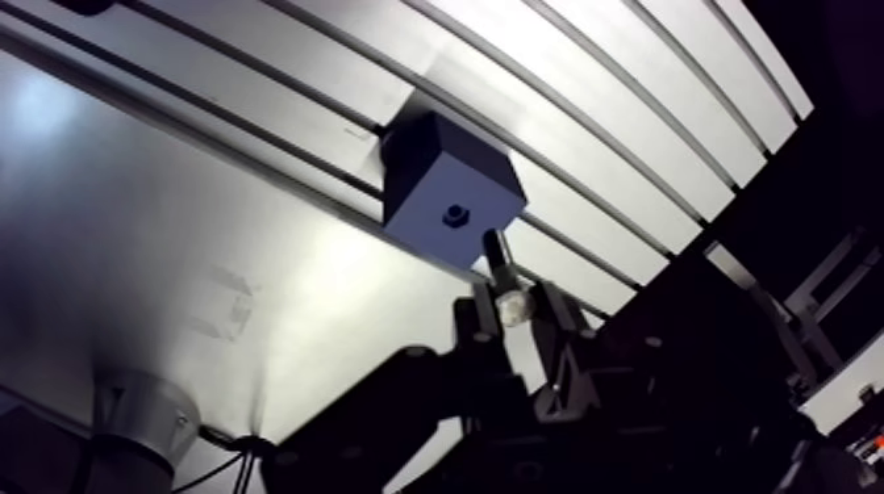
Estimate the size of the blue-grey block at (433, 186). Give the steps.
Physical span ≈ 11.0 cm
Edge pixels: (381, 155), (503, 228)
Span in the image = sqrt((503 - 381)^2 + (228 - 155)^2) = 142 px
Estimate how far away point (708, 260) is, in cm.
176.2
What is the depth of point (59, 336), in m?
0.49
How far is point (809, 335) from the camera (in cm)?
201.1
